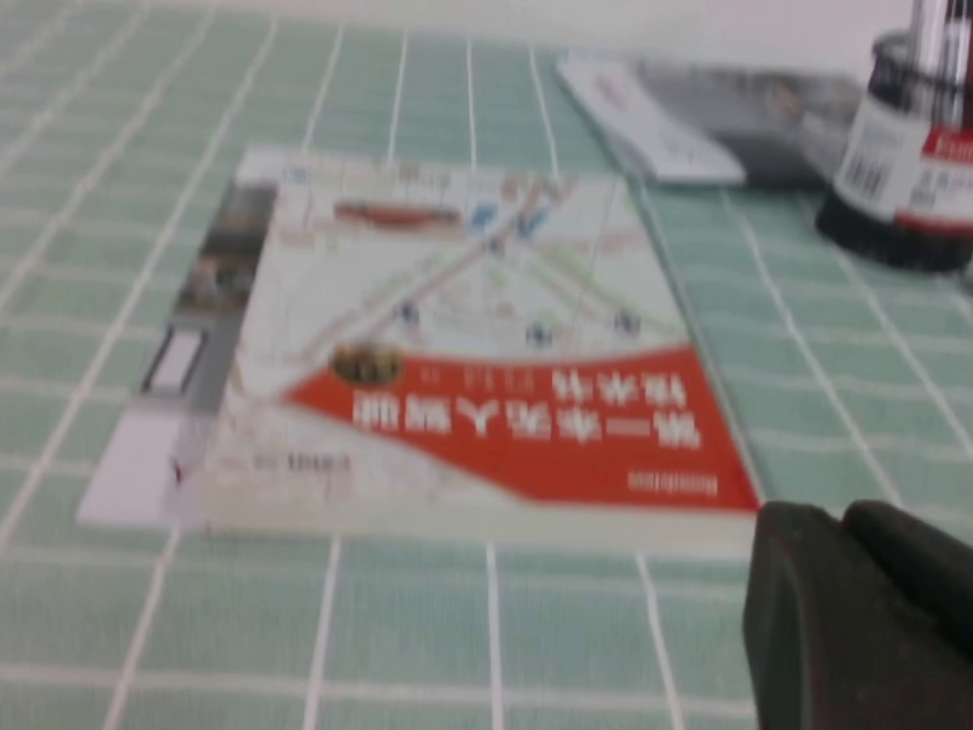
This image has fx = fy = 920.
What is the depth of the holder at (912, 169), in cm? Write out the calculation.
Real size ≈ 12.2 cm
Edge pixels: (893, 32), (893, 265)
Apparent size = 265 - 32 = 233 px
Depth = focal length * real size / apparent size = 920 * 12.2 / 233 = 48.2 cm
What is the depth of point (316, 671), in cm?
25.3
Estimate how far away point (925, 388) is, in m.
0.40
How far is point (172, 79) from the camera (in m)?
0.62
